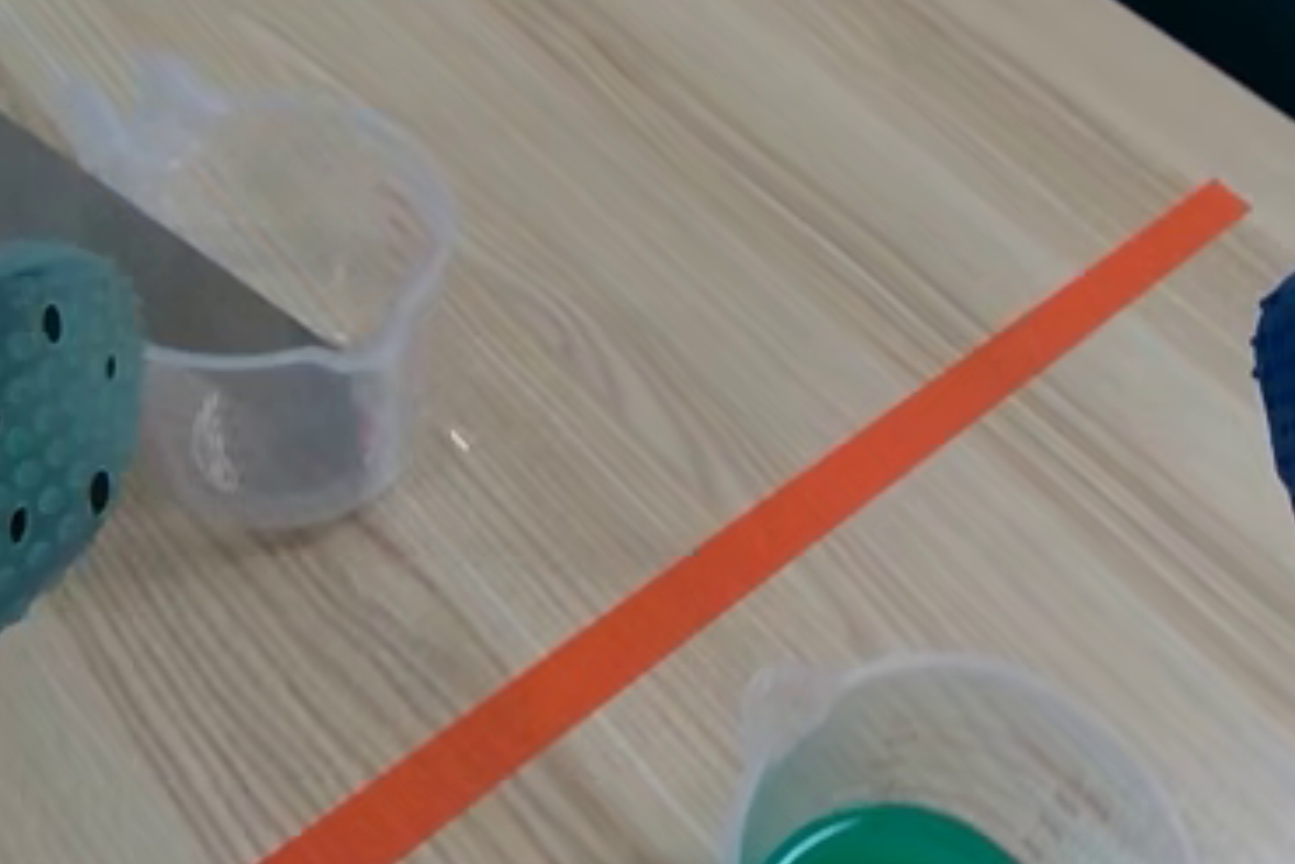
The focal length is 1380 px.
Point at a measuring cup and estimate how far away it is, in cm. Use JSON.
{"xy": [302, 190], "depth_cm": 36.7}
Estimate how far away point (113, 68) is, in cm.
47.7
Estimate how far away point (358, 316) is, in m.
0.422
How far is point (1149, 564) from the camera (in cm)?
41.4
